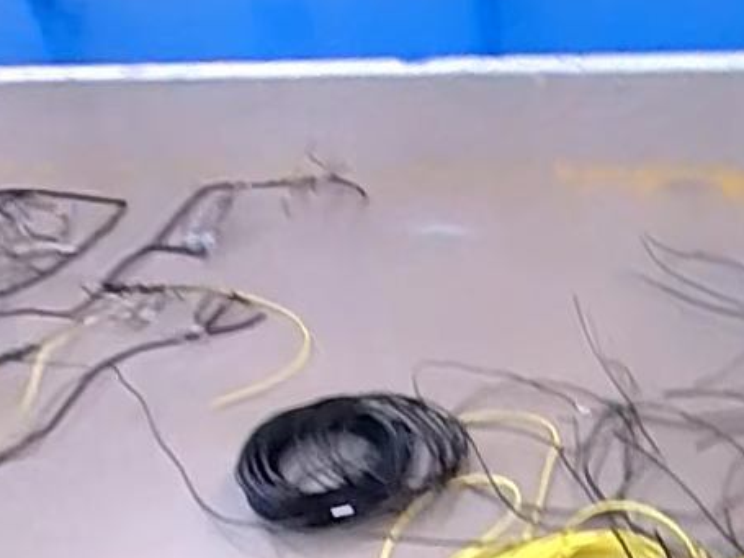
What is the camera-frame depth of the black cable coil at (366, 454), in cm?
111.4
